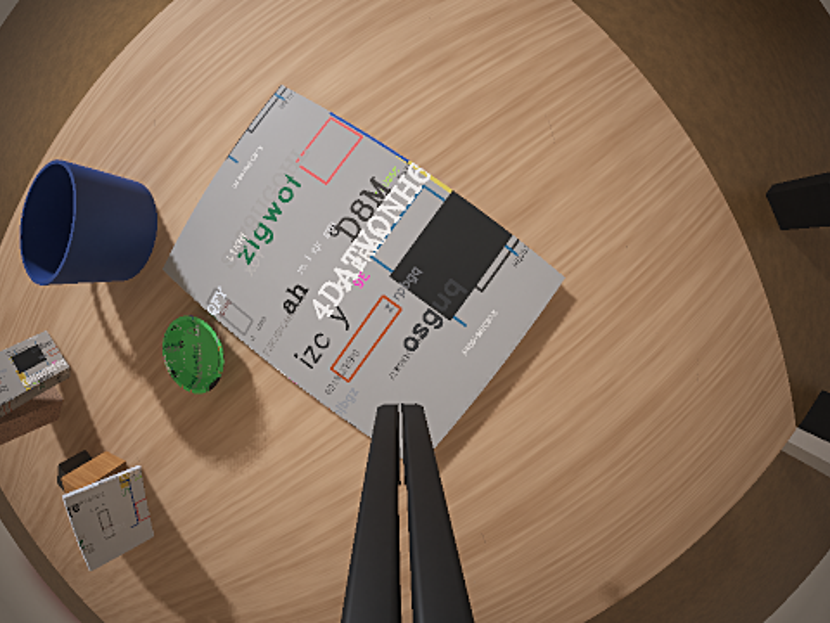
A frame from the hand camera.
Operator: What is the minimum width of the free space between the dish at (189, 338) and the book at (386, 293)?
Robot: 7 millimetres
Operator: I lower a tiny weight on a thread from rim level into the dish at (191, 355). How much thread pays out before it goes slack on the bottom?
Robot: 11 millimetres
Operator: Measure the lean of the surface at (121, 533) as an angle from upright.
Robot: 15°
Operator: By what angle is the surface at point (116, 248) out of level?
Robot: 90°
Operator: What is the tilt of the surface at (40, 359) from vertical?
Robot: 16°
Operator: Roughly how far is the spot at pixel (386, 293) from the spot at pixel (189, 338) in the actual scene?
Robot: 162 millimetres
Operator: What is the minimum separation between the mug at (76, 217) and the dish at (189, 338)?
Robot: 62 millimetres
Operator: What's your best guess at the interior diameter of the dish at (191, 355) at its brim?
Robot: 54 millimetres
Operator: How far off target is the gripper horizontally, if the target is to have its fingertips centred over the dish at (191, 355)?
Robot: 166 millimetres
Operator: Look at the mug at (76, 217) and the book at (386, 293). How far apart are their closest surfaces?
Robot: 26 millimetres
